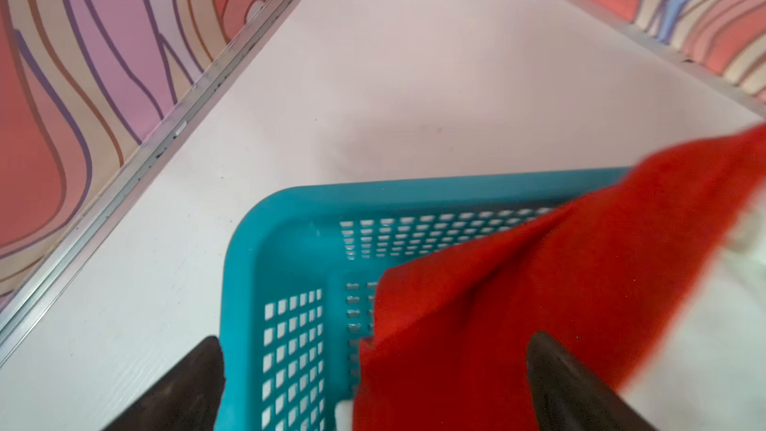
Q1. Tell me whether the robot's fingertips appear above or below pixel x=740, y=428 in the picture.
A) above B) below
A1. A

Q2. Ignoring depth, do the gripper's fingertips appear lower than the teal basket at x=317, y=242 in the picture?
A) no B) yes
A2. B

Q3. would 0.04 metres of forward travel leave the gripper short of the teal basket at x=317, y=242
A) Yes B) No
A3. A

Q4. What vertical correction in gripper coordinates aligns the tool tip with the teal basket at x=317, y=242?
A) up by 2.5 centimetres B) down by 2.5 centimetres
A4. B

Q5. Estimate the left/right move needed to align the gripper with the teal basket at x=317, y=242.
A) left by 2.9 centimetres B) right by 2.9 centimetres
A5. A

